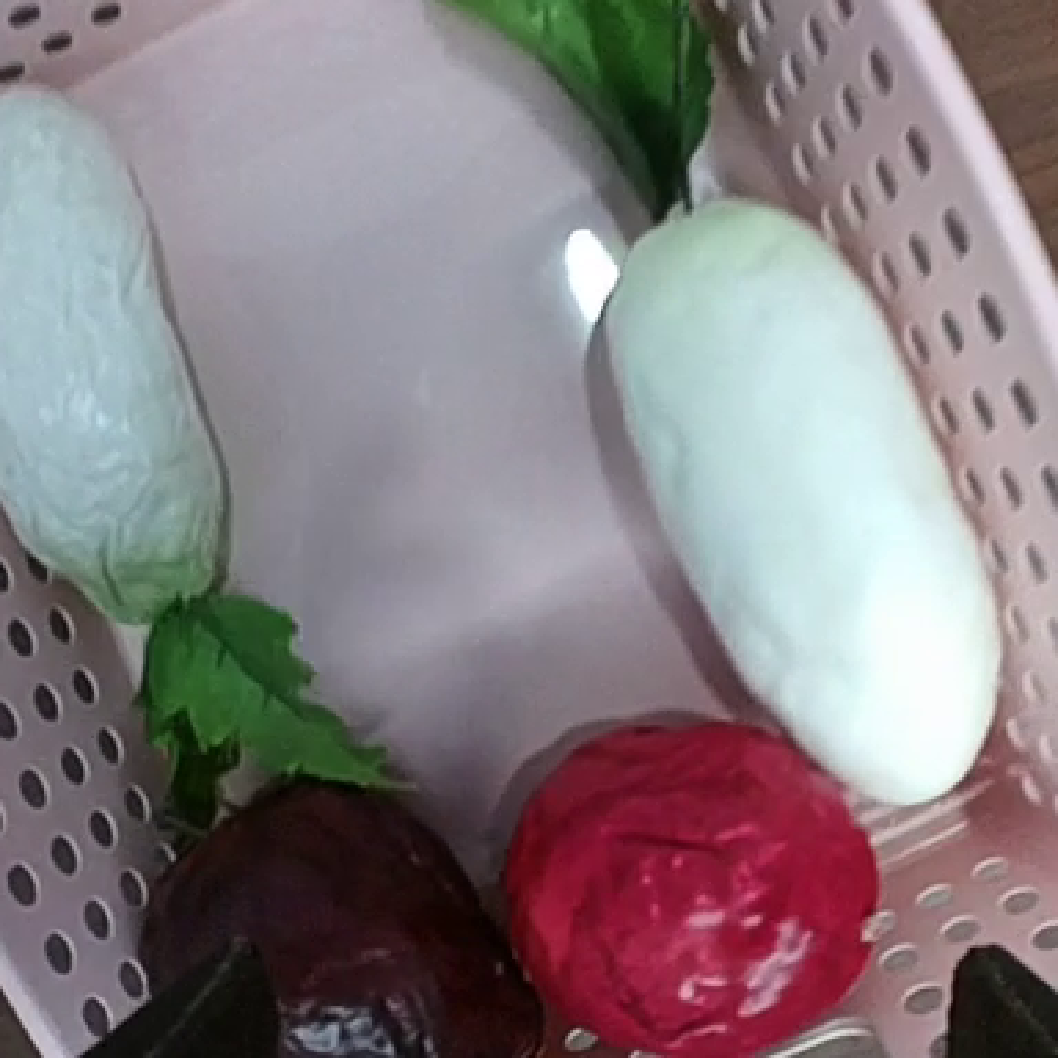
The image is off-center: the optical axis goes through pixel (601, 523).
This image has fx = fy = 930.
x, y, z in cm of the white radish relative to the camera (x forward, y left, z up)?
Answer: (15.6, -3.4, 0.0)
